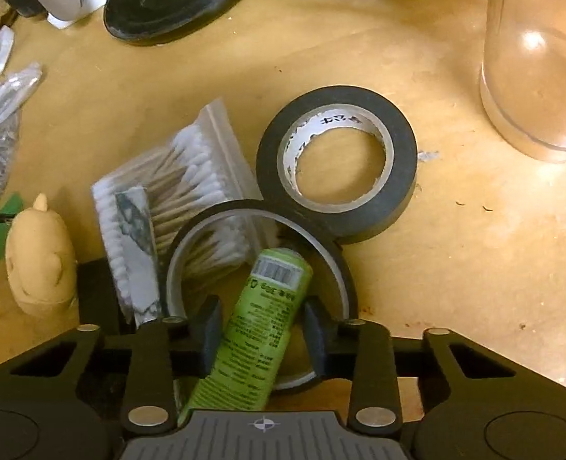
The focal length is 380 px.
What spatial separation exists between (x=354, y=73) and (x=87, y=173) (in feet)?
0.575

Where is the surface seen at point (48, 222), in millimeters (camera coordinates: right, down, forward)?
(-129, -2, 185)

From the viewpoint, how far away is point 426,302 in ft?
0.492

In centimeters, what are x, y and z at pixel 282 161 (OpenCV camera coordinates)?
(0.0, -3.0, 16.7)

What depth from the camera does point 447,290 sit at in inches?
5.84

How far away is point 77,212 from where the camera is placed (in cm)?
22.0

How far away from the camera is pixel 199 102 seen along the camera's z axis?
21.0cm

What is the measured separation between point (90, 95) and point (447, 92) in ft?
0.788

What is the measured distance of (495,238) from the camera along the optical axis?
14.6 cm

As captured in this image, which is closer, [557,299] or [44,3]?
[557,299]

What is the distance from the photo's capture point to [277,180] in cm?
16.6

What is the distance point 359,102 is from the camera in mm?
162

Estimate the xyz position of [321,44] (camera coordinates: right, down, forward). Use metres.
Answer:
(0.022, -0.101, 0.194)

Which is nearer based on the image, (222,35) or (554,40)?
(554,40)

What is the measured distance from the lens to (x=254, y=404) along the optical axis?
0.115m

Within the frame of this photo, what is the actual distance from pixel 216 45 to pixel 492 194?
18.0cm

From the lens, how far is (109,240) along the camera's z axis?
0.175 metres

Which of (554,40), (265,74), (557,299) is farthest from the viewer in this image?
(265,74)

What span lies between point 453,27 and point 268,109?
113 millimetres

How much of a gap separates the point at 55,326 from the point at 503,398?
236mm

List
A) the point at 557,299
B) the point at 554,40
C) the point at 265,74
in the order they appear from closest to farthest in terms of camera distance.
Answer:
the point at 554,40 < the point at 557,299 < the point at 265,74

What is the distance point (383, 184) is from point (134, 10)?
0.221 meters
